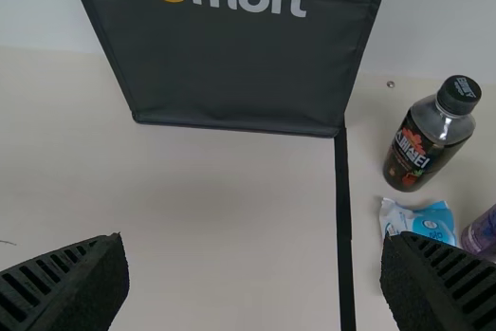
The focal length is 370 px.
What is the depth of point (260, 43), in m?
0.404
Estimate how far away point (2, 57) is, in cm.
55.1
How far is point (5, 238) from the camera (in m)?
0.437
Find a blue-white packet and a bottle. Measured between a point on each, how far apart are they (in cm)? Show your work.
Blue-white packet: pixel (431, 222), depth ≈ 42.6 cm
Bottle: pixel (437, 125), depth ≈ 40.1 cm
Difference in the image plane ≈ 10.5 cm
Depth difference = 42.6 - 40.1 = 2.5 cm
Straight-line distance = sqrt(difference in the image plane^2 + depth difference^2) = sqrt(10.5^2 + 2.5^2) = 10.8 cm
